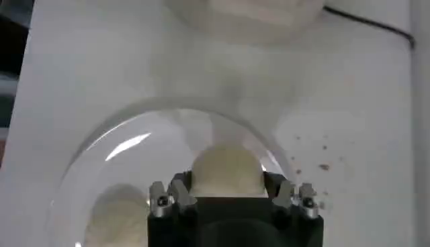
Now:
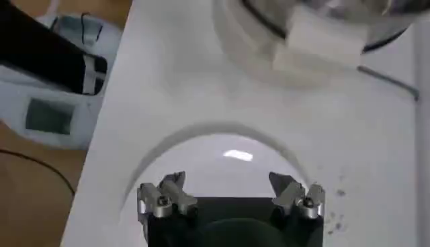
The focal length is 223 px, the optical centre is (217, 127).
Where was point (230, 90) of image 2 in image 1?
[181, 53]
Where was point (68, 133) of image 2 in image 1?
hidden
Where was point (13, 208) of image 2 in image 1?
out of view
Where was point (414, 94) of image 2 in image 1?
[410, 40]
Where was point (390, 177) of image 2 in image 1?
[381, 142]
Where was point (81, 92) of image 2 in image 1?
hidden
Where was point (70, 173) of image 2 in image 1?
hidden
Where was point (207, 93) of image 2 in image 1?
[152, 59]
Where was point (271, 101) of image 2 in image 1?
[234, 63]
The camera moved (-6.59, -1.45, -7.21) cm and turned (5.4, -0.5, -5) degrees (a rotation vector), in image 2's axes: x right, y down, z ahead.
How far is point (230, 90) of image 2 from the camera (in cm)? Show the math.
Match in image 1: (181, 53)
Lens distortion: small
Corrected for the turn = (181, 53) rotated by (-5.4, 0.5, 5) degrees = (189, 73)
Disparity in x = 189 - 230 = -41 px
Pixels from centre = 189 - 217 = -28 px
Depth = (focal length × move right - pixels from centre × move ahead) / disparity = (223 × (-6.59) - (-28) × (-7.21)) / (-41) = (-1469.57 - 201.88) / (-41) = -1671.45 / (-41) = 40.8 cm
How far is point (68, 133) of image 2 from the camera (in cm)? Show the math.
Match in image 1: hidden, so can't triangulate
Depth by eye ≈ 89.9 cm
